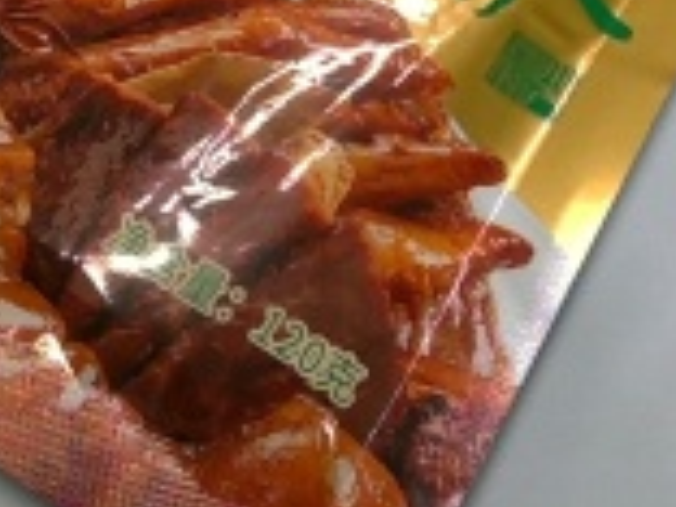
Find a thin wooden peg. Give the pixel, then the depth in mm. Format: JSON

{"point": null, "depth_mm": null}

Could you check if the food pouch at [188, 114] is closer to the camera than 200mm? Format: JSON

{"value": true}

